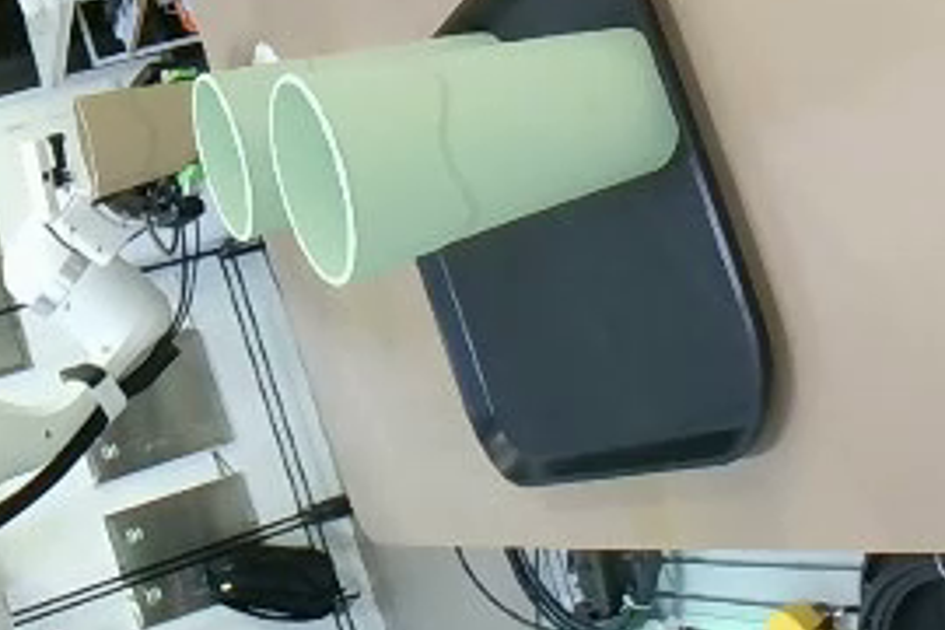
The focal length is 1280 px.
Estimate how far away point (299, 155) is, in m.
0.53
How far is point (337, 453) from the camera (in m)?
1.19
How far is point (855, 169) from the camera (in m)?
0.44
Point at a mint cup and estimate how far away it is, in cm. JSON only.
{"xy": [400, 152], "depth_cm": 47.0}
